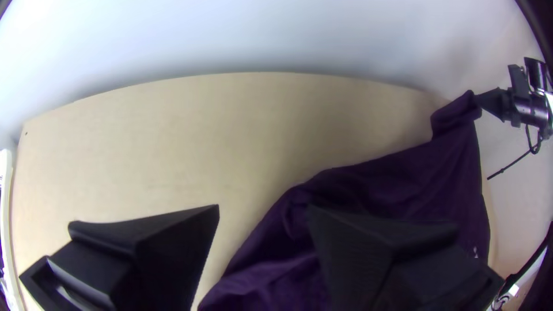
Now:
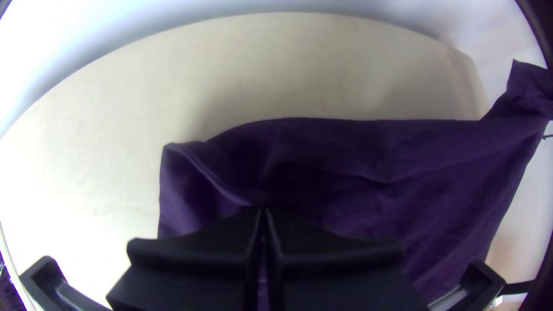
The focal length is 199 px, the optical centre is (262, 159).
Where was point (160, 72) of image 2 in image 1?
[245, 99]
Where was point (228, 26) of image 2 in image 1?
[286, 79]
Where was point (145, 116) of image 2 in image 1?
[236, 124]
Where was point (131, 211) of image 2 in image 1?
[218, 189]
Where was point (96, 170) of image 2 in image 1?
[185, 155]
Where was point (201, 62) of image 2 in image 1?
[274, 98]
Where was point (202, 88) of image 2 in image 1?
[276, 114]
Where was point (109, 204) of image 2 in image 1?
[195, 182]
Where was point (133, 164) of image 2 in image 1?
[225, 154]
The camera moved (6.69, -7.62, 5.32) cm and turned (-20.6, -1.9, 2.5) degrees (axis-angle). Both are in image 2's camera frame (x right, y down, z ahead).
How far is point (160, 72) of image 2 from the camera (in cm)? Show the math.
Same point in image 1: (245, 99)
Lens distortion: too large to triangulate
Estimated depth ≈ 13.8 cm
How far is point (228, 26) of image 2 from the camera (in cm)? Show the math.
Same point in image 1: (286, 79)
Lens distortion: too large to triangulate
Estimated depth ≈ 15.1 cm
